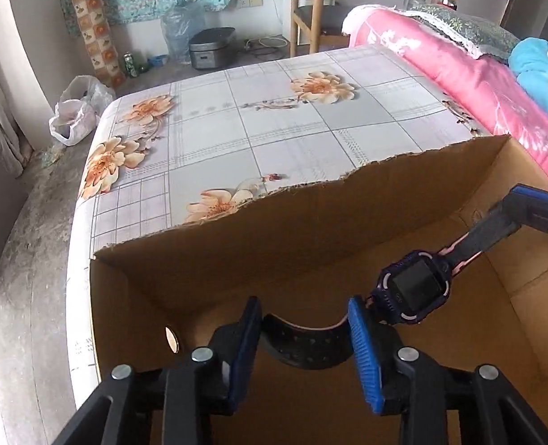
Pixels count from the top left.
**Question:** The point at (393, 436) and the point at (436, 385): which one is nearer to the camera?
[A] the point at (393, 436)
[B] the point at (436, 385)
**Answer:** [B] the point at (436, 385)

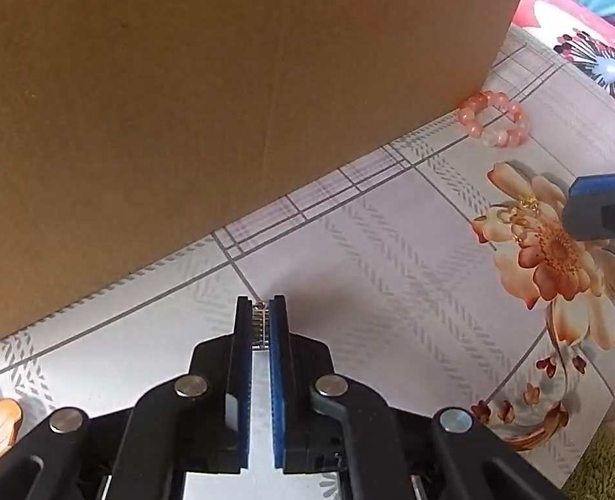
**Question:** The point at (359, 37) and the point at (468, 221): which one is nearer to the camera?
[A] the point at (468, 221)
[B] the point at (359, 37)
**Answer:** [B] the point at (359, 37)

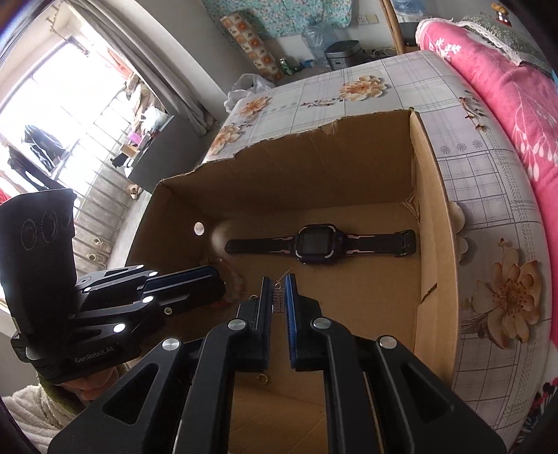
**Question:** The point at (330, 191) and the point at (258, 146): which one is nearer to the camera?
[A] the point at (330, 191)
[B] the point at (258, 146)
**Answer:** [B] the point at (258, 146)

